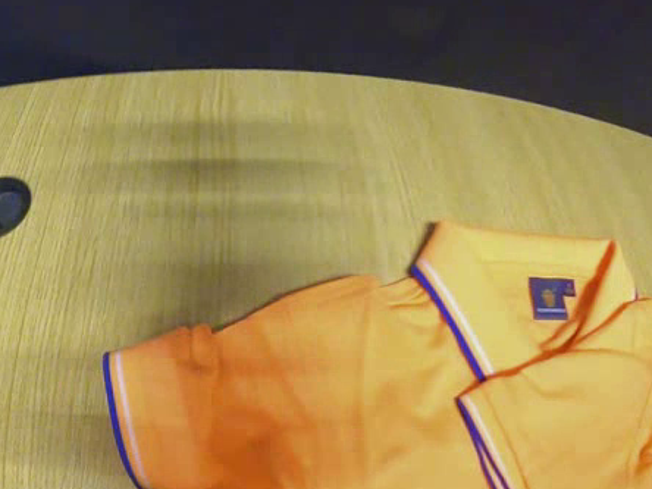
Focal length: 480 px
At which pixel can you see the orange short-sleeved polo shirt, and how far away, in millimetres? (397, 461), 214 millimeters
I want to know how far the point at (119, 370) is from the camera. 171 millimeters
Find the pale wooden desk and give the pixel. (2, 417)
